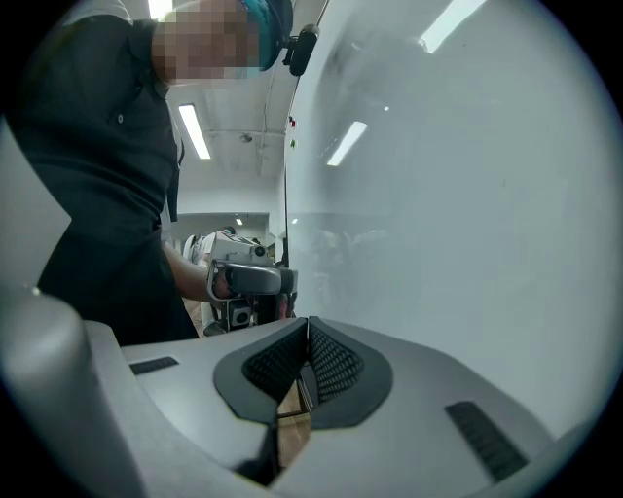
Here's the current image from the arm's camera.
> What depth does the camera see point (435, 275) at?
73 millimeters.
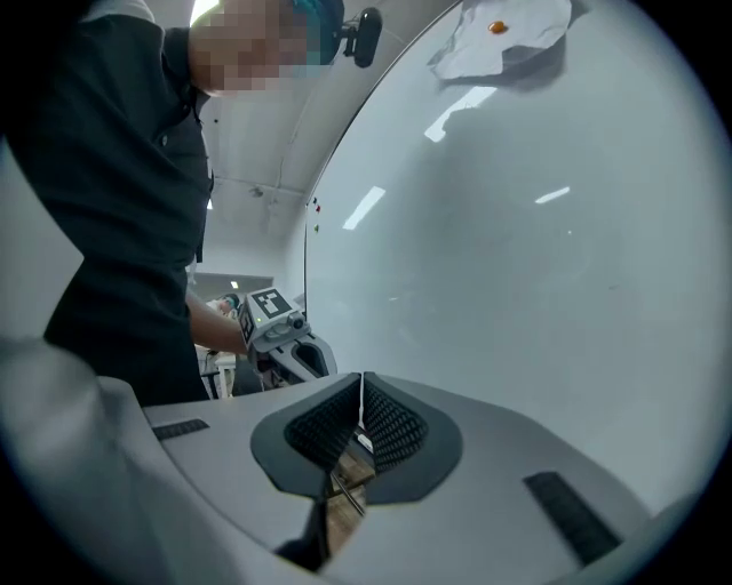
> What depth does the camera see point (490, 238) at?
151 millimeters.
